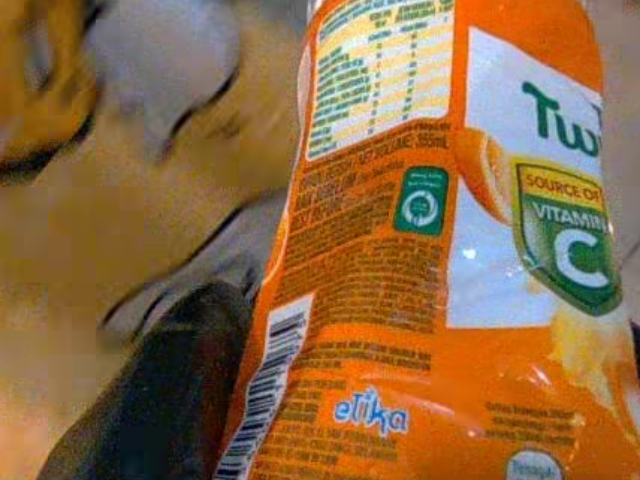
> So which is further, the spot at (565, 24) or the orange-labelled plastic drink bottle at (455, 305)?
The spot at (565, 24).
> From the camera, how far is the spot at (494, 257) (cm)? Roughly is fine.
Roughly 7 cm.
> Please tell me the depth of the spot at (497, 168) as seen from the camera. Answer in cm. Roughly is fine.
Roughly 7 cm.
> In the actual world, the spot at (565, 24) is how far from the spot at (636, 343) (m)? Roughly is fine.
Roughly 0.05 m.
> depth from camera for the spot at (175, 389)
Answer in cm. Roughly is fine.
Roughly 7 cm.
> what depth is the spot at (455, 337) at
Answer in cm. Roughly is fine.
Roughly 6 cm.
